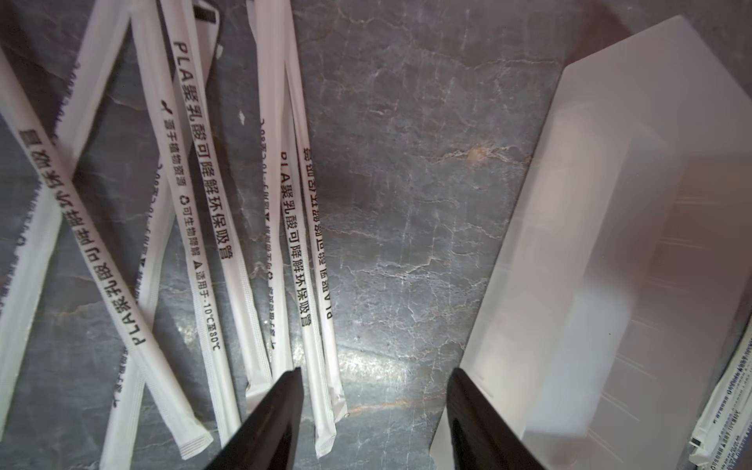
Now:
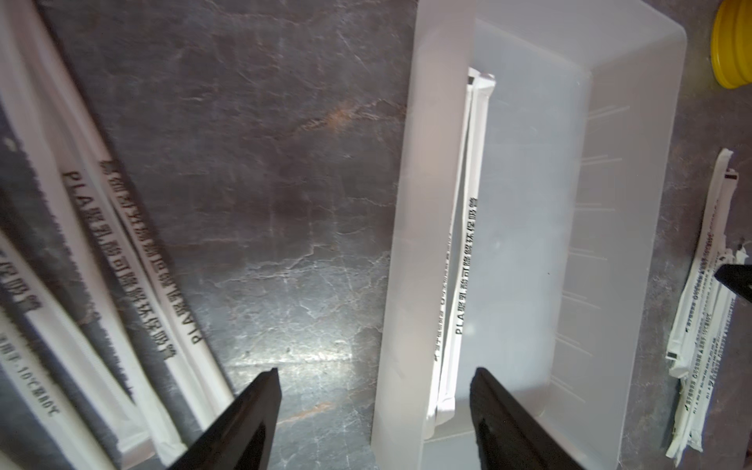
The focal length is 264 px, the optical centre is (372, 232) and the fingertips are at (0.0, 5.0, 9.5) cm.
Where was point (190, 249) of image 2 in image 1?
[341, 237]
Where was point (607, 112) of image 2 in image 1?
[696, 201]
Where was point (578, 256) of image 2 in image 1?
[640, 325]
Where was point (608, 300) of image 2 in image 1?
[666, 373]
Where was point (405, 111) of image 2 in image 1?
[531, 160]
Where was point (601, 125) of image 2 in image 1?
[687, 211]
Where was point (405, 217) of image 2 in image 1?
[512, 252]
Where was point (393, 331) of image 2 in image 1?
[478, 350]
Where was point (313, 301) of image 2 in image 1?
[418, 306]
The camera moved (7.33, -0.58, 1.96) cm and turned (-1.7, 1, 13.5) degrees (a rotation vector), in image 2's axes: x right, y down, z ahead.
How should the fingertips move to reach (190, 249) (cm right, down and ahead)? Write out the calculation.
Match in image 1: (341, 237)
Lens distortion: small
Corrected for the turn = (341, 237) rotated by (1.7, -1, -13.5) degrees = (337, 237)
Disparity in x = 337 - 190 = 147 px
Pixels from centre = 337 - 372 = -35 px
Depth = (focal length * move right - pixels from centre * move ahead) / disparity = (264 * 7.33 - (-35) * 1.96) / 147 = (1935.12 - (-68.6)) / 147 = 2003.72 / 147 = 13.6 cm
Right of the camera = (x - centre x) * depth / focal length = (190 - 372) * 13.6 / 264 = -9.4 cm
Down from the camera = (y - centre y) * depth / focal length = (249 - 232) * 13.6 / 264 = 0.9 cm
From the fingertips = (right, down, depth) - fingertips = (-9.4, 0.9, 13.6) - (0.0, 5.0, 9.5) = (-9.4, -4.1, 4.1) cm
Between the fingers? no
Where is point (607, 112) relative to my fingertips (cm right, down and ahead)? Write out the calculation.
Match in image 1: (696, 201)
Lens distortion: small
Corrected for the turn = (696, 201) rotated by (1.7, -1, -13.5) degrees = (671, 120)
Disparity in x = 671 - 607 = 64 px
Pixels from centre = 671 - 372 = 299 px
Depth = (focal length * move right - pixels from centre * move ahead) / disparity = (264 * 7.33 - 299 * 1.96) / 64 = (1935.12 - 586.04) / 64 = 1349.08 / 64 = 21.1 cm
Right of the camera: about 18.8 cm
Down from the camera: about -9.1 cm
From the fingertips = (right, down, depth) - fingertips = (18.8, -9.1, 21.1) - (0.0, 5.0, 9.5) = (18.8, -14.1, 11.6) cm
Between the fingers? no
